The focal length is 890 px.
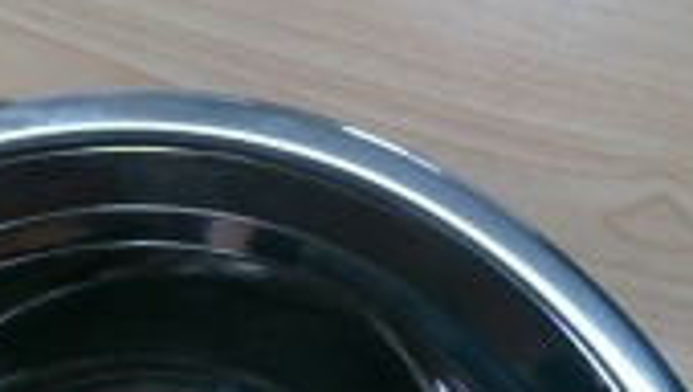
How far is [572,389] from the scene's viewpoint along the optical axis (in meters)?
0.103

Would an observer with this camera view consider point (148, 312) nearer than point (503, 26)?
Yes

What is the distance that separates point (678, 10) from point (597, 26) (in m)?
0.019

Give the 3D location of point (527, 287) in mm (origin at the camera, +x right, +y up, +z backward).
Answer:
(21, -11, -104)

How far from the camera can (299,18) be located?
0.180 metres

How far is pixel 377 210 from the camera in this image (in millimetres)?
109

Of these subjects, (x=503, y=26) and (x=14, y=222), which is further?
(x=503, y=26)

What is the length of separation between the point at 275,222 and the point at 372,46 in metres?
0.075

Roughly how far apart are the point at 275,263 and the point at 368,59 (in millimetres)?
72

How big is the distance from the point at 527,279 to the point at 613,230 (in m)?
0.067

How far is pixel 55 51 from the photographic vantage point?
0.170 metres

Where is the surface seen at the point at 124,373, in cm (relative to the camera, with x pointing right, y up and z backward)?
(-3.2, -2.6, -12.6)

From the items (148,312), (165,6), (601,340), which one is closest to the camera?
(601,340)

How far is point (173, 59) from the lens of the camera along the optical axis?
0.565ft

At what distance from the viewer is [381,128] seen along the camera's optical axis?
17.0 centimetres

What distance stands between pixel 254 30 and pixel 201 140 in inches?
2.90

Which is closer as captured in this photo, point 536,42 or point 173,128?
point 173,128

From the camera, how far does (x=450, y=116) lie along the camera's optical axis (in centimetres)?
17.3

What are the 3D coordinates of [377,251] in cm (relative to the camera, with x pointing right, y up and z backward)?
(0.4, -0.7, -11.1)

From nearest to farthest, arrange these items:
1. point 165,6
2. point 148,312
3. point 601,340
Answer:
1. point 601,340
2. point 148,312
3. point 165,6

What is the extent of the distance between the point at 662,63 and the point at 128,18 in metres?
0.108

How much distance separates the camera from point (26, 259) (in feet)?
0.373

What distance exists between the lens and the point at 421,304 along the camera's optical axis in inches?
4.42
